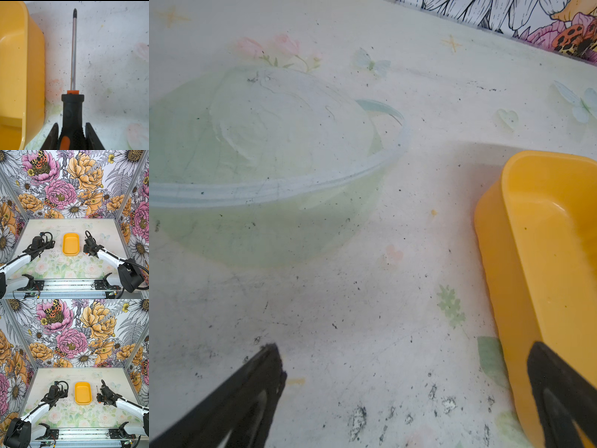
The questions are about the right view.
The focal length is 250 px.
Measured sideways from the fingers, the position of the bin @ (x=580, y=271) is 199 millimetres to the right.
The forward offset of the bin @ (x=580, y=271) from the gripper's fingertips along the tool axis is 166 millimetres.
